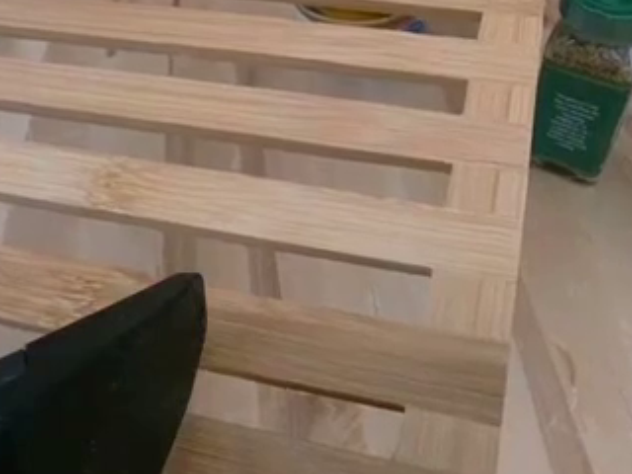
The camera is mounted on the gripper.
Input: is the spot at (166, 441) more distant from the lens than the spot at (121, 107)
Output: no
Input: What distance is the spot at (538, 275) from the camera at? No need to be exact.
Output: 305 mm
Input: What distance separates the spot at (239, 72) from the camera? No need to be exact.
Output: 409 mm
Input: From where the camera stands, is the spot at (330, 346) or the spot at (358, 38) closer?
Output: the spot at (330, 346)
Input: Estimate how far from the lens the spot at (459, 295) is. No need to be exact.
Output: 114 mm
